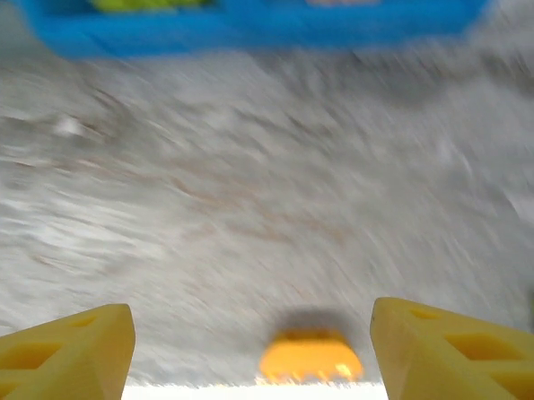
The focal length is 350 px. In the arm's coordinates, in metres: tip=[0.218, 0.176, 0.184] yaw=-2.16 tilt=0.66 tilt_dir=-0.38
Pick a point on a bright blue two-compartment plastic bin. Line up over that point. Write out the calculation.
Bright blue two-compartment plastic bin: at (258, 10)
Going straight down, the gripper lands at: (288, 279)
Error right in the picture ≈ -0.010 m
Error up in the picture ≈ 0.173 m
Picture right, in the arm's axes = (cos(yaw), sin(yaw)) = (cos(-2.16), sin(-2.16)) = (-0.556, -0.831)
Picture up, in the arm's axes = (-sin(yaw), cos(yaw)) = (0.831, -0.556)
Move = error right · picture right + error up · picture up = -0.010 · (-0.556, -0.831) + 0.173 · (0.831, -0.556) = (0.149, -0.088) m
Goal = tip + move = (0.218, 0.176) + (0.149, -0.088) = (0.367, 0.088) m
Distance to move = √(0.149² + (-0.088)²) = 0.173 m
Lined up before moving (within 0.02 m)? 0.173 ≥ 0.02, so no
